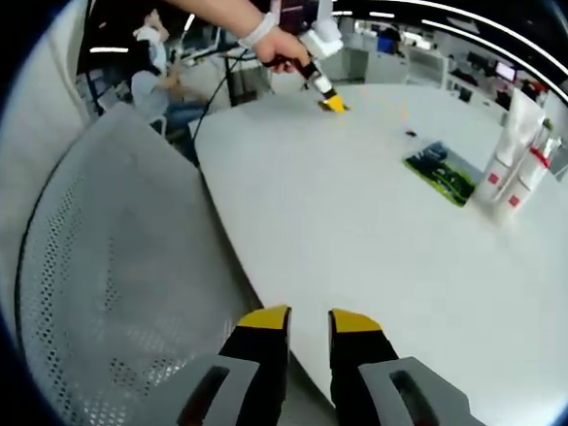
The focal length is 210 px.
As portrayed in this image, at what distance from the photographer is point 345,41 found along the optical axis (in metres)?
2.259

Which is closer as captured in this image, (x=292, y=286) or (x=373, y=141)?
(x=292, y=286)

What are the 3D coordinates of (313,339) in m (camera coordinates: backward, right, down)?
(-0.136, 0.020, 0.097)

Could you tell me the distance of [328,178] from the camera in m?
0.251

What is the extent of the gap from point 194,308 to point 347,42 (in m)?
3.582

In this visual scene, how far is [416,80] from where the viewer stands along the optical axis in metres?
1.330

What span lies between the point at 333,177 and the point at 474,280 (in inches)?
8.41

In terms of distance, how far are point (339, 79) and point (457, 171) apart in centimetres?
339.7

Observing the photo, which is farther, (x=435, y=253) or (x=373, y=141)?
(x=373, y=141)

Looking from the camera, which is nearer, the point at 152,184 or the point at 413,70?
the point at 152,184

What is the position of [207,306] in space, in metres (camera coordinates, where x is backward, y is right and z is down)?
(-0.148, -0.064, 0.076)

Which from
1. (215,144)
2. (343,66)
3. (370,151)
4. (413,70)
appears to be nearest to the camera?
(370,151)

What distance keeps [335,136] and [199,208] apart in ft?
0.785

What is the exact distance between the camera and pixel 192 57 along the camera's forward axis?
94.9 cm

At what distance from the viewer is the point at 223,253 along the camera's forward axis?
202 mm

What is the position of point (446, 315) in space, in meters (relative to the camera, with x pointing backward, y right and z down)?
(-0.125, 0.144, 0.095)

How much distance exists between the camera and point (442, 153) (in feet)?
0.904

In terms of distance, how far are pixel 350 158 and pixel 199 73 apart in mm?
1637

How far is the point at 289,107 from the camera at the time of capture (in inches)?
16.48

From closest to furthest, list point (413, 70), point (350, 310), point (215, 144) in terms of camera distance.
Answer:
point (350, 310), point (215, 144), point (413, 70)

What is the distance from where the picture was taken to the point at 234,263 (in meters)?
0.197

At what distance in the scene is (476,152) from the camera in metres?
0.293

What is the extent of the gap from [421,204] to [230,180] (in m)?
0.247
